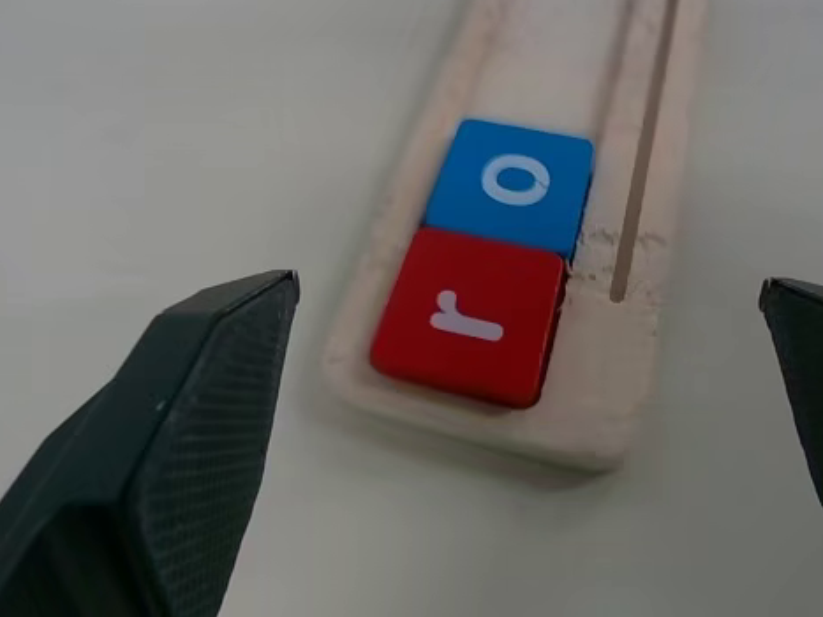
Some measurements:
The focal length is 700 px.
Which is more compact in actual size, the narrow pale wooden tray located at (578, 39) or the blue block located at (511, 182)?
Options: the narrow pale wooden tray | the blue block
the blue block
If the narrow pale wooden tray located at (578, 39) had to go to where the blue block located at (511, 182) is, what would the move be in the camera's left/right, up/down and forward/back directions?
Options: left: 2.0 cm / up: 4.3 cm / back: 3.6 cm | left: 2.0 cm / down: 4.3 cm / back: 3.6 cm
left: 2.0 cm / down: 4.3 cm / back: 3.6 cm
